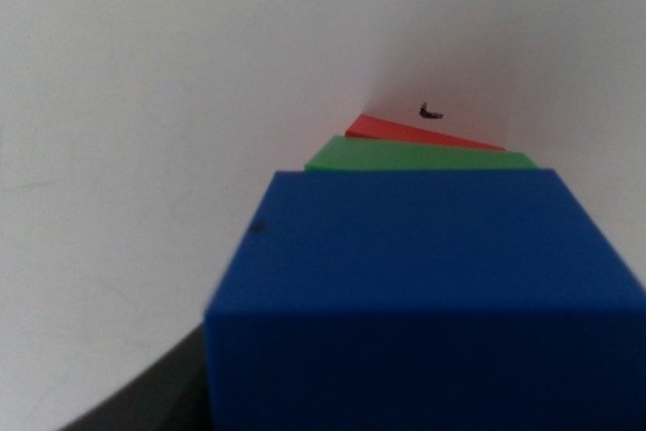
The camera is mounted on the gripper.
Give the depth of the blue cube relative to the camera.
=> Approximately 0.080 metres
Find how much the blue cube is above or below the end effector axis, per the wrist camera.
=> Up 0.030 metres
